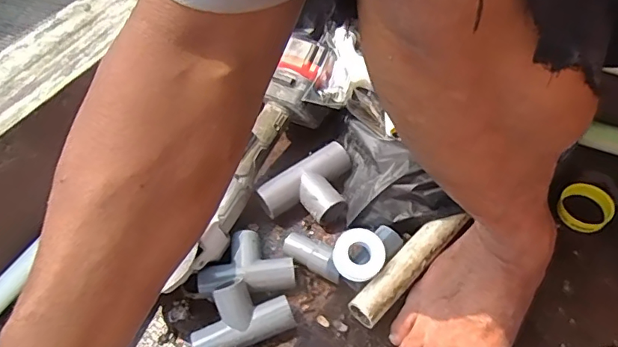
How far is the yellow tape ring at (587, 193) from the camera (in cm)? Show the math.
Edge pixels: (556, 208), (615, 208)
Real span ~ 6.8 cm
Span in the image = 615 - 556 = 59 px
Focal length ~ 490 px
Distance from the camera = focal length * real span / span in the image = 490 * 6.8 / 59 = 56.5 cm
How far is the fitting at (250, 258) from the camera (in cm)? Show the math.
Edge pixels: (197, 274), (294, 267)
Real span ~ 10.6 cm
Span in the image = sqrt((294 - 197)**2 + (274 - 267)**2) = 97 px
Distance from the camera = focal length * real span / span in the image = 490 * 10.6 / 97 = 53.5 cm
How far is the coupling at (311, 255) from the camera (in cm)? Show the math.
Edge pixels: (283, 244), (339, 275)
Real span ~ 7.1 cm
Span in the image = sqrt((339 - 283)**2 + (275 - 244)**2) = 64 px
Distance from the camera = focal length * real span / span in the image = 490 * 7.1 / 64 = 54.4 cm
